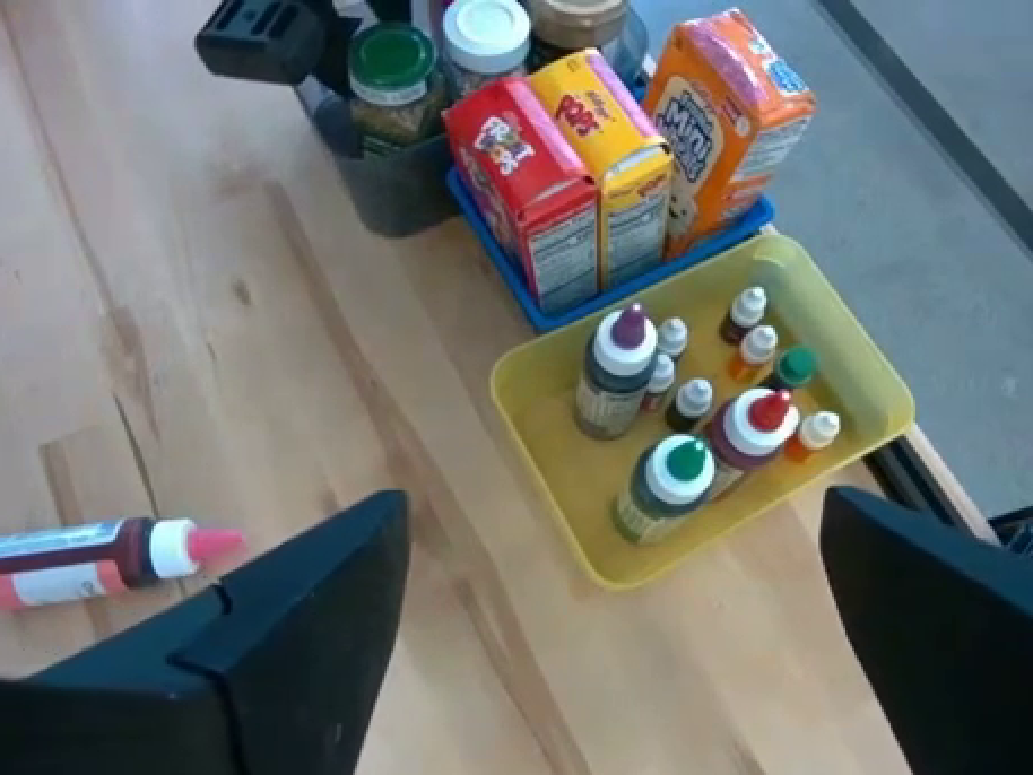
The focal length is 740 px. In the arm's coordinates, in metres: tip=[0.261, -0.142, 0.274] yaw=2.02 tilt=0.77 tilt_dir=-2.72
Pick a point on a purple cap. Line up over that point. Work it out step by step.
Purple cap: at (629, 328)
Going straight down, the gripper lands at: (565, 671)
Gap right in the image ~ 0.024 m
Gap up in the image ~ 0.134 m
Image right, in the arm's axes = (cos(yaw), sin(yaw)) = (cos(2.02), sin(2.02)) = (-0.434, 0.901)
Image up, in the arm's axes = (-sin(yaw), cos(yaw)) = (-0.901, -0.434)
Move = gap right * image right + gap up * image up = 0.024 * (-0.434, 0.901) + 0.134 * (-0.901, -0.434) = (-0.131, -0.037) m
Target = tip + move = (0.261, -0.142) + (-0.131, -0.037) = (0.130, -0.179) m
Length of the move = sqrt((-0.131)**2 + (-0.037)**2) = 0.136 m
Lined up already (within 0.02 m)? 0.136 >= 0.02, so no
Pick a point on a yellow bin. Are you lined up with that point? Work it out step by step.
Yellow bin: at (579, 466)
Going straight down, the gripper lands at: (565, 671)
Gap right in the image ~ 0.009 m
Gap up in the image ~ 0.108 m
Image right, in the arm's axes = (cos(yaw), sin(yaw)) = (cos(2.02), sin(2.02)) = (-0.434, 0.901)
Image up, in the arm's axes = (-sin(yaw), cos(yaw)) = (-0.901, -0.434)
Move = gap right * image right + gap up * image up = 0.009 * (-0.434, 0.901) + 0.108 * (-0.901, -0.434) = (-0.101, -0.039) m
Target = tip + move = (0.261, -0.142) + (-0.101, -0.039) = (0.160, -0.181) m
Length of the move = sqrt((-0.101)**2 + (-0.039)**2) = 0.108 m
Lined up (within 0.02 m)? 0.108 >= 0.02, so no
